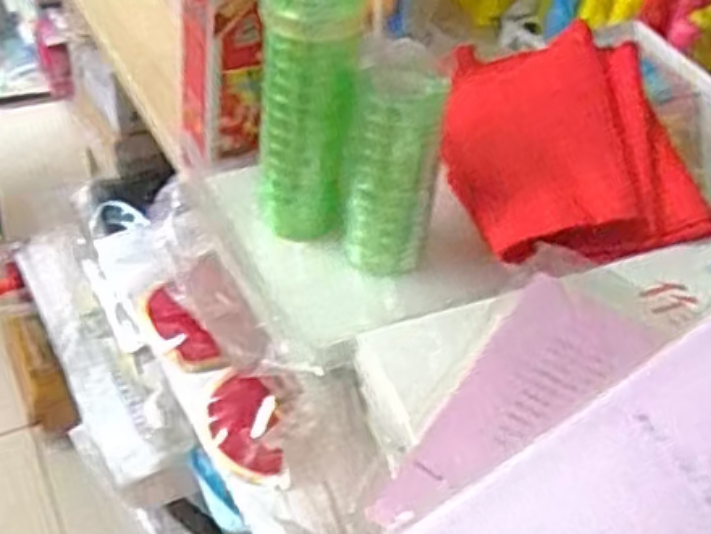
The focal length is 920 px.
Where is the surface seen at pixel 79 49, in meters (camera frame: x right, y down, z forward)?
(-0.315, -0.248, 1.048)

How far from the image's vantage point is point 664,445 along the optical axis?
28.3cm

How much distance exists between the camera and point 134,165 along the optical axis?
106.3 centimetres

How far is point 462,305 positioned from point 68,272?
0.735m

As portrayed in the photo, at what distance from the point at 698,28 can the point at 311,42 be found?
0.405 meters

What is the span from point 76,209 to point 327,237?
20.48 inches

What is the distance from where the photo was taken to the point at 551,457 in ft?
0.922

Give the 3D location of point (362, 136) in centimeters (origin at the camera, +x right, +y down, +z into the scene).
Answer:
(0.4, -7.5, 53.0)

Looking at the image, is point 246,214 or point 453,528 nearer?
point 453,528

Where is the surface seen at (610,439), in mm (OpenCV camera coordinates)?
(79, 53, 283)

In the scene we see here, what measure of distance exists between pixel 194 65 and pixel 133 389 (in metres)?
0.513

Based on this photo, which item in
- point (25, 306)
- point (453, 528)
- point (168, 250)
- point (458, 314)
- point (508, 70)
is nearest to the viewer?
point (453, 528)

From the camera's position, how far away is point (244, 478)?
2.289ft

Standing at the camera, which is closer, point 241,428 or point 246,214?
point 246,214

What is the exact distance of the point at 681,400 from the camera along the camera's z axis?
0.947 feet

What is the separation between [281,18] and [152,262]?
47.1cm

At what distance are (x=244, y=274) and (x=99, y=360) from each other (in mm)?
575

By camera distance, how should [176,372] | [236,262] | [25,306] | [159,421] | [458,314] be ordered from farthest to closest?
[25,306] > [159,421] > [176,372] > [236,262] > [458,314]

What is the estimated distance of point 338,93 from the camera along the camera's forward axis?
53.1 centimetres

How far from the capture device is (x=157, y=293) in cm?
84.9

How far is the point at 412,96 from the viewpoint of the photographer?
0.514 meters

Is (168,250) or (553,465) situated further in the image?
(168,250)

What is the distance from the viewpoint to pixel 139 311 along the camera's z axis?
0.876m
